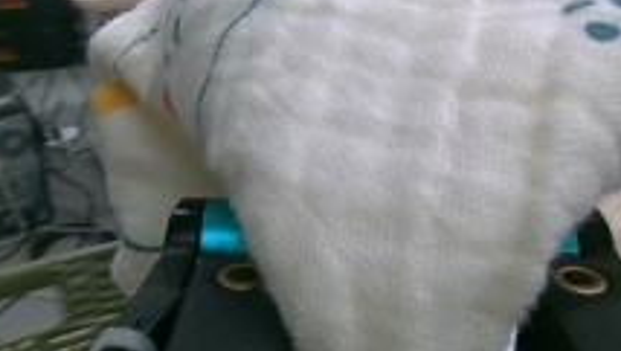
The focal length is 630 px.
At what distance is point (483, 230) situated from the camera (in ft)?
0.209

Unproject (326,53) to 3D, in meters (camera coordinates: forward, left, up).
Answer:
(0.075, -0.002, 0.015)

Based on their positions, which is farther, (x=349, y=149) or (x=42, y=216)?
(x=42, y=216)

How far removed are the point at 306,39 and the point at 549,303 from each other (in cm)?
4.2

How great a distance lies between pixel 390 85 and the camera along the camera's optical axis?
0.072 meters

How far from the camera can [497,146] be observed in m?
0.065

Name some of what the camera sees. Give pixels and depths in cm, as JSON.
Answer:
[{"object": "cloth", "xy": [422, 134], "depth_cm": 6.8}]

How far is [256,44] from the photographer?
0.260 feet

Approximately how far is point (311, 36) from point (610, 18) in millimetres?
34

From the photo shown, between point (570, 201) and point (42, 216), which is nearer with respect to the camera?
point (570, 201)

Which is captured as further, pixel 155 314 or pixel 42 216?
pixel 42 216

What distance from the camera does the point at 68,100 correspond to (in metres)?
2.291

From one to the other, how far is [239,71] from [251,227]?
0.021 meters

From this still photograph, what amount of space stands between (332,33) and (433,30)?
12 mm

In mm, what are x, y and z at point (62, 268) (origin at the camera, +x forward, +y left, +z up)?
(359, 141, -52)

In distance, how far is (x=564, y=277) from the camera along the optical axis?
78 mm

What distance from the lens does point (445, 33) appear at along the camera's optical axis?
0.072 metres

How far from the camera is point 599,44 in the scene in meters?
0.064
